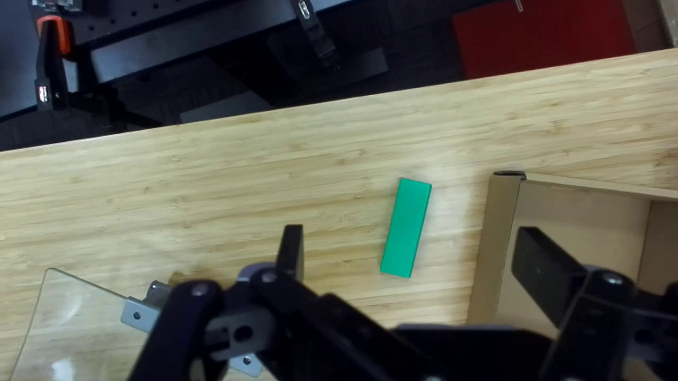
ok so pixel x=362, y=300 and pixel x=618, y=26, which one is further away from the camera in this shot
pixel x=618, y=26
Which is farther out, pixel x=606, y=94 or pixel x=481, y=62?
pixel x=481, y=62
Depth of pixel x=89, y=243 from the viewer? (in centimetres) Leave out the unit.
40.8
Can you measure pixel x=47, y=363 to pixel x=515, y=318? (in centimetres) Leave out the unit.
48.7
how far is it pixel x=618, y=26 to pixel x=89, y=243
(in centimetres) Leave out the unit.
135.8
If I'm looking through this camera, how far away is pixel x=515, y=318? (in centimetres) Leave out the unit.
37.5
